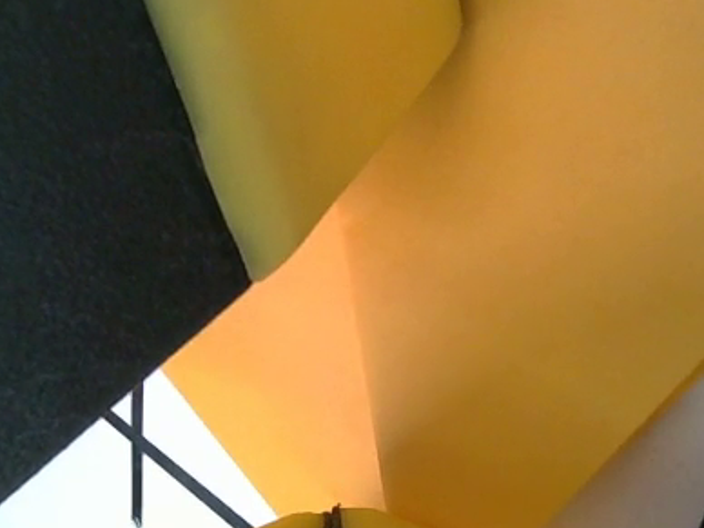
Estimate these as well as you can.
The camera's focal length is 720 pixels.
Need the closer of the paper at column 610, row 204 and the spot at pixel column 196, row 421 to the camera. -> the paper at column 610, row 204
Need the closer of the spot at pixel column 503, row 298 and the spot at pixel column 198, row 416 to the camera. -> the spot at pixel column 503, row 298
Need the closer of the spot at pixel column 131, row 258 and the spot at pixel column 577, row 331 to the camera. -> the spot at pixel column 131, row 258
